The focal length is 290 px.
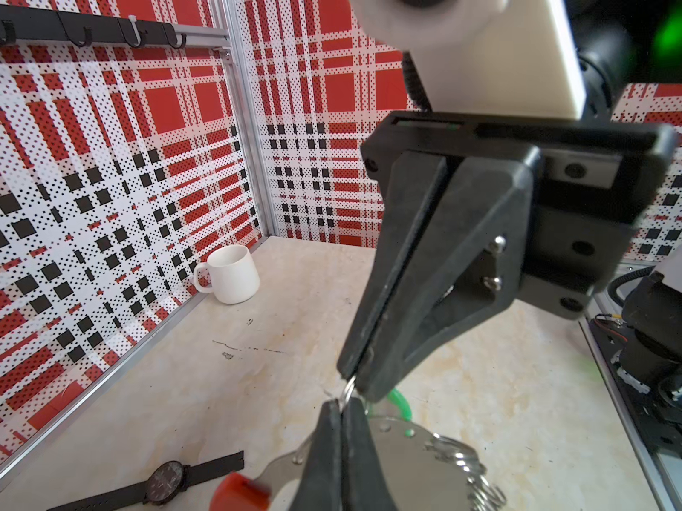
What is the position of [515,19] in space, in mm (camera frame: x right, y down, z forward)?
(44, -56, 72)

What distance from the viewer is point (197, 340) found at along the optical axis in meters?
0.521

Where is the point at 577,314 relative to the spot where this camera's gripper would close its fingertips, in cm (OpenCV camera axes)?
(9.5, -2.7, 1.9)

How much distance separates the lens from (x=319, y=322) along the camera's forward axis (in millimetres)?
538

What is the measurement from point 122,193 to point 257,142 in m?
0.365

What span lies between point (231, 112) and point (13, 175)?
441mm

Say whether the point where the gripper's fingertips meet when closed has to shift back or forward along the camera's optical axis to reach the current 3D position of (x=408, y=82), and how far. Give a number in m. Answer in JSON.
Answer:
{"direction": "forward", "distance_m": 0.026}

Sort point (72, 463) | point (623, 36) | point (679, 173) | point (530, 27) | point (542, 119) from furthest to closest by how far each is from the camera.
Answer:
point (679, 173) → point (72, 463) → point (623, 36) → point (542, 119) → point (530, 27)

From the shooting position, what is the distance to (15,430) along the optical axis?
41.0 centimetres

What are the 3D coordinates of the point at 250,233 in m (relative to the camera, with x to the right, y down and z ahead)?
(-0.263, -0.060, 0.835)

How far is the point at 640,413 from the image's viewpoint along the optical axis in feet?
1.165

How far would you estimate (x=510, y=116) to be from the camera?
0.103 m

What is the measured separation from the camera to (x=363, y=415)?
85 mm

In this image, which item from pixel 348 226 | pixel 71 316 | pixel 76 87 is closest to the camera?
pixel 76 87

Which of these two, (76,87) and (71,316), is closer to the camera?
(76,87)

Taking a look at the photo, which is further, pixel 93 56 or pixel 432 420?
pixel 93 56

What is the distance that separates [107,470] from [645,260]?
98.8cm

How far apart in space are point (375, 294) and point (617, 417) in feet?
1.532

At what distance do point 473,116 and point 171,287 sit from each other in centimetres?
67.7

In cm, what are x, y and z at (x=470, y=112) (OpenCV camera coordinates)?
(5.0, -5.2, 11.1)

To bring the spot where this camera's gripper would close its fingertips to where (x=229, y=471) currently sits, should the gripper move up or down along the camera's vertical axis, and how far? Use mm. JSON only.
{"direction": "down", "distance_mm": 193}

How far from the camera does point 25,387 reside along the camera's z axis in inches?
16.38

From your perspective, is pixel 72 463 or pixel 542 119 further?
pixel 72 463

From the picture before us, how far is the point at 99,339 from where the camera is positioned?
19.81 inches

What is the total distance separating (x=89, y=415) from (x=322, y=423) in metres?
0.522

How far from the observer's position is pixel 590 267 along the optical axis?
0.348 feet

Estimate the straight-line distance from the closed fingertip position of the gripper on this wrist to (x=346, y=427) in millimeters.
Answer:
17
